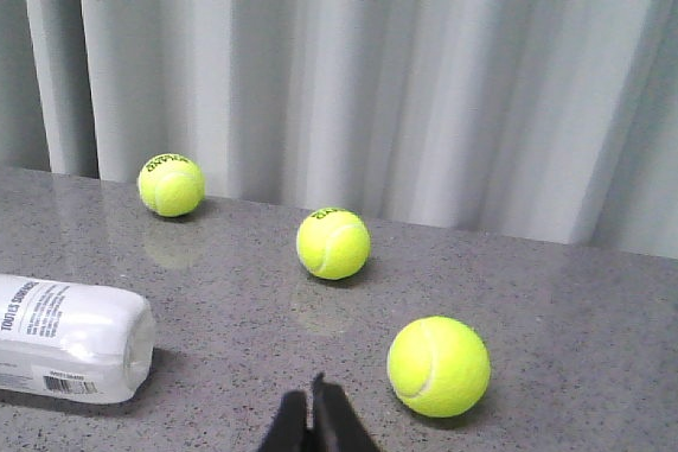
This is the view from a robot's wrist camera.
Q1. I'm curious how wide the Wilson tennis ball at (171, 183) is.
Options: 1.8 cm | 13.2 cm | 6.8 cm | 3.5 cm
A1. 6.8 cm

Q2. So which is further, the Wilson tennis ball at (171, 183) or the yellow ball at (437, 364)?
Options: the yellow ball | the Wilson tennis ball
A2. the Wilson tennis ball

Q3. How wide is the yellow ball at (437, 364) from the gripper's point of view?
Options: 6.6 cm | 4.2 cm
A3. 6.6 cm

